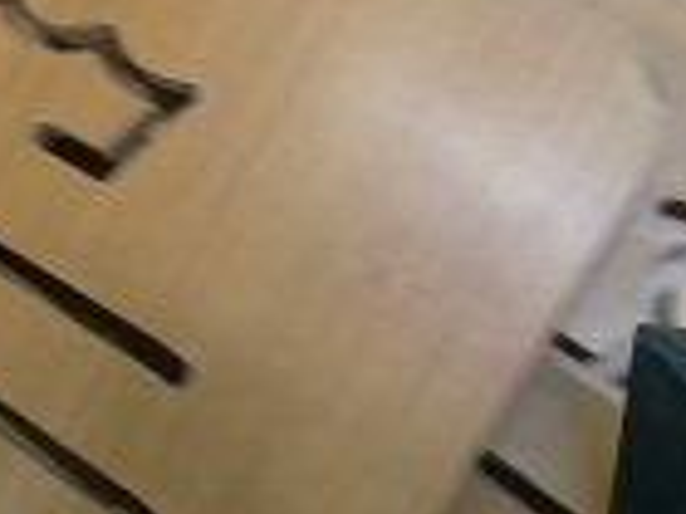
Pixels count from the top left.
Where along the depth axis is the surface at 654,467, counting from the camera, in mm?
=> About 92 mm.
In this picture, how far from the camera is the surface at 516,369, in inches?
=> About 4.8 in.
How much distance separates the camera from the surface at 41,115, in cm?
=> About 13.3 cm.
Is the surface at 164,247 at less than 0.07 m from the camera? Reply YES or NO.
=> NO.
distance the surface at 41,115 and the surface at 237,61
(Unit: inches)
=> About 1.0 in.
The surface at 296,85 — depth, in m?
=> About 0.130 m.
